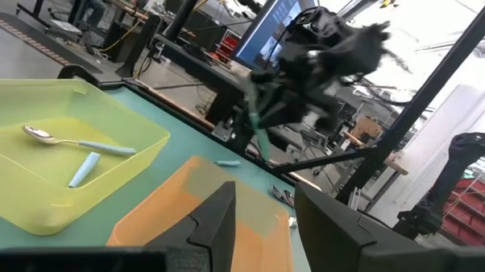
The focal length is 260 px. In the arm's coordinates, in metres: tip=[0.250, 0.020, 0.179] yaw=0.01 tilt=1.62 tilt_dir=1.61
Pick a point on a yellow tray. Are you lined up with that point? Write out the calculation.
Yellow tray: pixel (31, 217)
Where the gripper would land, going straight down: below the picture
Gap right in the picture ≈ -0.141 m
Gap up in the picture ≈ 0.121 m
Picture right, in the arm's axes = (cos(yaw), sin(yaw)) = (cos(0.01), sin(0.01)) = (1.000, 0.010)
Picture up, in the arm's axes = (-sin(yaw), cos(yaw)) = (-0.010, 1.000)
Move = gap right × picture right + gap up × picture up = -0.141 × (1.000, 0.010) + 0.121 × (-0.010, 1.000) = (-0.142, 0.120) m
Target = tip + move = (0.250, 0.020) + (-0.142, 0.120) = (0.108, 0.140) m
Distance to move = √((-0.142)² + 0.120²) = 0.186 m
Lined up (within 0.02 m)? 0.186 ≥ 0.02, so no
